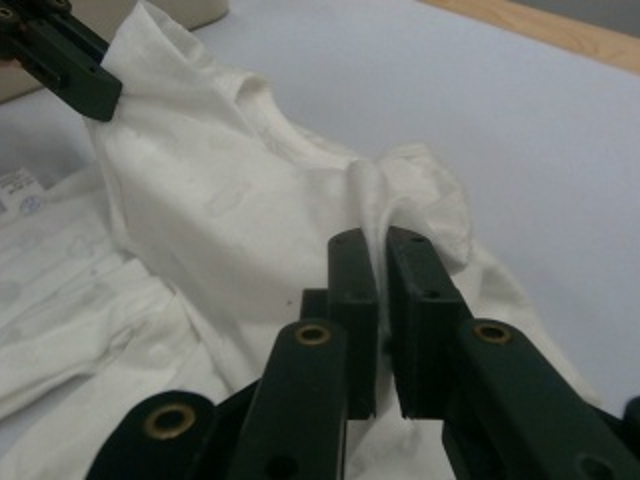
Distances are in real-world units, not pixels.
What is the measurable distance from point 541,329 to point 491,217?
0.066 meters

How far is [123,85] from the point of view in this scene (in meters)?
0.181

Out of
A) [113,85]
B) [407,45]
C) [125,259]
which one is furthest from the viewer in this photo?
[407,45]

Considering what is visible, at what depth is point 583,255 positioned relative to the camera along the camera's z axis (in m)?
0.200

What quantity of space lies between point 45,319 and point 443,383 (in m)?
0.188

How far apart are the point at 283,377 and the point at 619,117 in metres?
0.299

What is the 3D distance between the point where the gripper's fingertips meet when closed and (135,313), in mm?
128

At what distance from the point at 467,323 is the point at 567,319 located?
132 mm

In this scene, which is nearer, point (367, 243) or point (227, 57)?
point (367, 243)

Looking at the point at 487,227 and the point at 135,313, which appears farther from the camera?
the point at 487,227

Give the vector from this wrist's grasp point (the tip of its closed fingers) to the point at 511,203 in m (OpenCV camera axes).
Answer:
(0.088, -0.026, 0.113)

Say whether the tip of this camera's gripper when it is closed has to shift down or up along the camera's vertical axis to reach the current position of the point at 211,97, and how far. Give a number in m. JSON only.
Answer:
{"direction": "up", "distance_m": 0.063}

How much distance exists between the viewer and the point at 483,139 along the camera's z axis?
0.264 metres

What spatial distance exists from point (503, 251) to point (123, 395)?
0.178 m

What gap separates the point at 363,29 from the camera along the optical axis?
38.0 cm

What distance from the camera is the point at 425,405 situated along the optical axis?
78 mm

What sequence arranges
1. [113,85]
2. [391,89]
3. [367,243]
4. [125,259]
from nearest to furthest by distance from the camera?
1. [367,243]
2. [113,85]
3. [125,259]
4. [391,89]

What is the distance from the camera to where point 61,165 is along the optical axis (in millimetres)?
292

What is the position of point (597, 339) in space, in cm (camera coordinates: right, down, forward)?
(11.2, 4.0, 17.1)

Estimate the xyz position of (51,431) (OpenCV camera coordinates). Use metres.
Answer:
(-0.102, 0.073, 0.168)

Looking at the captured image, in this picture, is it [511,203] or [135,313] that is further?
[511,203]

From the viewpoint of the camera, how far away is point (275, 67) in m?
0.350

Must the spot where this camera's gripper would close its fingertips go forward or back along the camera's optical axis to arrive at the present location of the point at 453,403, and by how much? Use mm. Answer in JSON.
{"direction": "back", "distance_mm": 36}

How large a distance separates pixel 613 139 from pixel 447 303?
0.247 m

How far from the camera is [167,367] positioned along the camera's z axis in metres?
0.180

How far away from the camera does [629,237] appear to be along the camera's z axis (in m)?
0.205

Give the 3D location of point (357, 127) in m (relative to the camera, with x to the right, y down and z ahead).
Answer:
(0.025, -0.075, 0.286)
